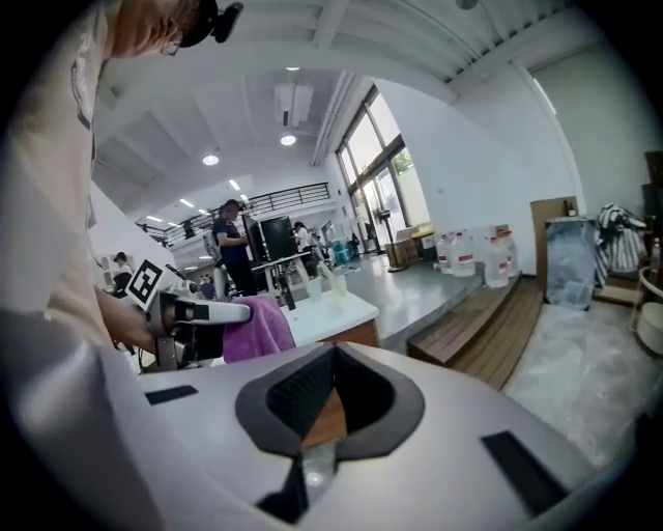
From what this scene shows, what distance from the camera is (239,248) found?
1.67 metres

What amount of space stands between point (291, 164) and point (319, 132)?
202.2 centimetres

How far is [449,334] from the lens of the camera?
3.137 ft

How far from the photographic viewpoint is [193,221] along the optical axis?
17.505 ft

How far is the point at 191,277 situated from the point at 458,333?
9.50 metres

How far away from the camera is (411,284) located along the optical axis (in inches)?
74.77

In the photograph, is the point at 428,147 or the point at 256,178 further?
the point at 256,178

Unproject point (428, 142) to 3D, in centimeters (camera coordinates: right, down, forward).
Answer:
(157.7, -215.7, 201.8)

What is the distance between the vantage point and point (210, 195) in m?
5.29

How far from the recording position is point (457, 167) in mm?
1782

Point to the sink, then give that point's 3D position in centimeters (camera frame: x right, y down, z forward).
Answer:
(337, 306), at (0.3, 16.8, 67.5)

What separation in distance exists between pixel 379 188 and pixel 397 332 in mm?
4175

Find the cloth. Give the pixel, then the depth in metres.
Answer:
(259,328), 0.200 metres

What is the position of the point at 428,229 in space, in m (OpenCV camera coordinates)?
(1.856, -0.778, 2.845)

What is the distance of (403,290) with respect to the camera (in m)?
1.80

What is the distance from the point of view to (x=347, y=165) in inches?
205.10

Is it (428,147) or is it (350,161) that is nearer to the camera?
(428,147)

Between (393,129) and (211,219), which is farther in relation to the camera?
(211,219)

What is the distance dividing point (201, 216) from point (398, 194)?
25.212ft
